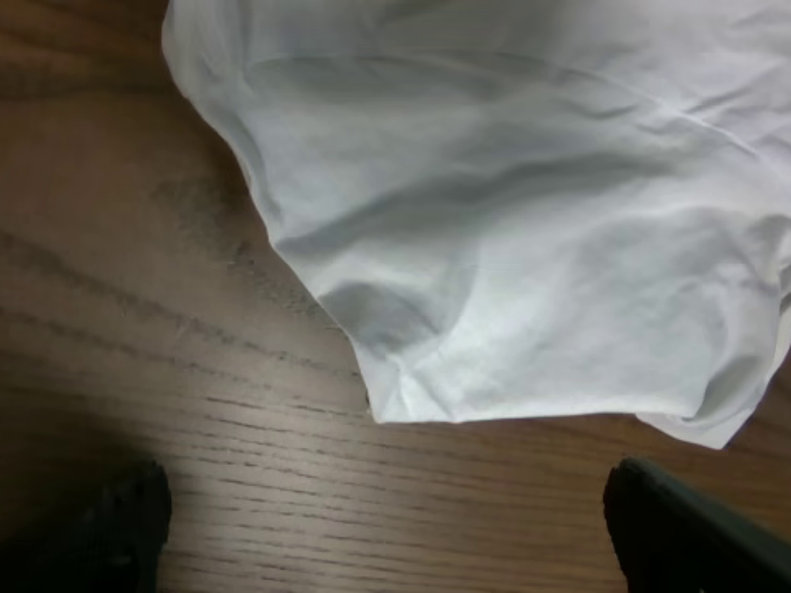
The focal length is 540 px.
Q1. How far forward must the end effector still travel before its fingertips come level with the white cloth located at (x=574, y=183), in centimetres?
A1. 10.6 cm

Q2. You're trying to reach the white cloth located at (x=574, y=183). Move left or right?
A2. Right

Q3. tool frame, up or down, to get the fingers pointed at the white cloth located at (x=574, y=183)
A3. Up

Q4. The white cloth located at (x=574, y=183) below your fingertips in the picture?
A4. No

